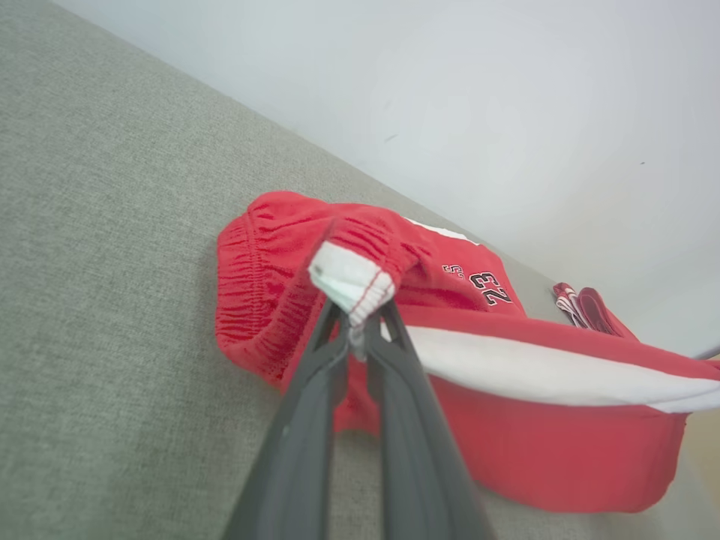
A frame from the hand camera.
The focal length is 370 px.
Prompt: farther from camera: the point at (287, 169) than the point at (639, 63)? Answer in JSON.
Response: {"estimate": false}

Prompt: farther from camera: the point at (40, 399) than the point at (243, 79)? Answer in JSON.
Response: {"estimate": false}

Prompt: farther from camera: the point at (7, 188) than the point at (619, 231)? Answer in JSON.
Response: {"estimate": false}

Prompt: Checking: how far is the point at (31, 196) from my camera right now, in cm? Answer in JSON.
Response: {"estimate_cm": 15.1}

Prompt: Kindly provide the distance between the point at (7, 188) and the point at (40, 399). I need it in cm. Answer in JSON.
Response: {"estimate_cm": 9.5}

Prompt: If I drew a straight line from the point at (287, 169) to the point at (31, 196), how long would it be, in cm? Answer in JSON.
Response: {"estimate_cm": 16.8}

